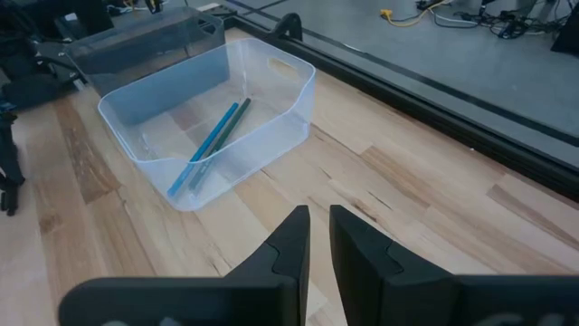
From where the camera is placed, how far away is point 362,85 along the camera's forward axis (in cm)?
40.7

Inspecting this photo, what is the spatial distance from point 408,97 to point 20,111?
1.885 feet

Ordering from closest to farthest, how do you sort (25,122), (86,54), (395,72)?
1. (25,122)
2. (86,54)
3. (395,72)

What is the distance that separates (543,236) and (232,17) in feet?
2.005

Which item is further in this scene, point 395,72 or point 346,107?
point 395,72

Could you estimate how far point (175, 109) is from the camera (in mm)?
414

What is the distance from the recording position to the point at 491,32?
2384mm

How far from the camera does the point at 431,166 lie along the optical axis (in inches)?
12.05

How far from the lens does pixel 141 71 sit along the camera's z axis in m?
0.505

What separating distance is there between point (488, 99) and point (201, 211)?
2.015 meters

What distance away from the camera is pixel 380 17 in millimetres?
2799

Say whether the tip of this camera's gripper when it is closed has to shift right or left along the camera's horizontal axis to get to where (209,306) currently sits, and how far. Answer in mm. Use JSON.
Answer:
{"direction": "left", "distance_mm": 21}

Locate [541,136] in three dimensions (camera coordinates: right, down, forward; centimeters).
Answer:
(130.3, -15.1, 150.7)

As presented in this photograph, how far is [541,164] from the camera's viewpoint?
0.908ft

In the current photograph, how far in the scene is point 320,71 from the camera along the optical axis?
459mm

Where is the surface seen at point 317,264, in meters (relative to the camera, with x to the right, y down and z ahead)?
(0.023, 0.082, 0.243)

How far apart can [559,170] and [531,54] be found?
2.463m

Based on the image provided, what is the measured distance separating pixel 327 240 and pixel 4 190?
357mm

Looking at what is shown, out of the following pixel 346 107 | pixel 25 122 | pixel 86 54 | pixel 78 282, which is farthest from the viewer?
pixel 86 54

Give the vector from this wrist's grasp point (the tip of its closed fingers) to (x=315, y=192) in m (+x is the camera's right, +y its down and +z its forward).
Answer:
(0.014, 0.009, 0.186)

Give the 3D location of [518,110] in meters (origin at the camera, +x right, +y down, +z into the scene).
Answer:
(1.312, -0.318, 1.668)

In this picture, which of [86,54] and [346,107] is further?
[86,54]

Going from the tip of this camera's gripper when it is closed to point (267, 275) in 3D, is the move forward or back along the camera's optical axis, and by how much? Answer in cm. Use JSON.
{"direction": "back", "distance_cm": 5.0}

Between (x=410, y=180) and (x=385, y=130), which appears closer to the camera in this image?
(x=410, y=180)

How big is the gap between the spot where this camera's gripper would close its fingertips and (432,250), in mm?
179

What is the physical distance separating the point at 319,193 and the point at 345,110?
0.458 ft

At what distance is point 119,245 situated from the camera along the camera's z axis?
0.271m
